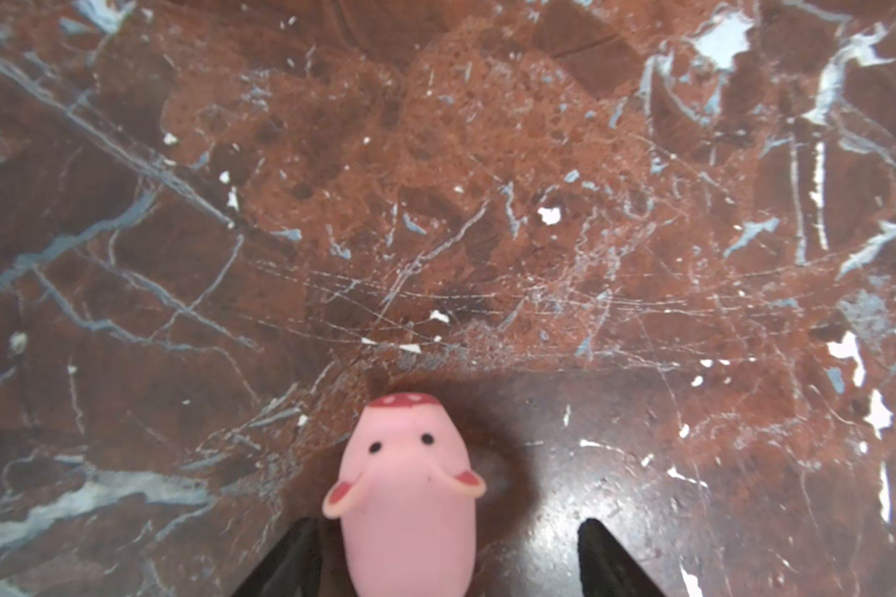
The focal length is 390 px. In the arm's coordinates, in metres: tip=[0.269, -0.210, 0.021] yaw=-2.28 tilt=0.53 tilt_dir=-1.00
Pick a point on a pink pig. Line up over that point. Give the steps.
Pink pig: pixel (406, 511)
Spot straight below the gripper: (453, 540)
Offset right in the image ≈ -0.012 m
Offset up in the image ≈ 0.012 m
Image right, in the arm's axes = (cos(yaw), sin(yaw)) = (cos(-2.28), sin(-2.28)) = (-0.651, -0.759)
Image up, in the arm's axes = (-sin(yaw), cos(yaw)) = (0.759, -0.651)
Move = offset right · image right + offset up · image up = -0.012 · (-0.651, -0.759) + 0.012 · (0.759, -0.651) = (0.017, 0.001) m
Target = tip + move = (0.269, -0.210) + (0.017, 0.001) = (0.286, -0.209) m
Distance to move = √(0.017² + 0.001²) = 0.017 m
Already lined up (within 0.02 m)? 0.017 < 0.02, so yes
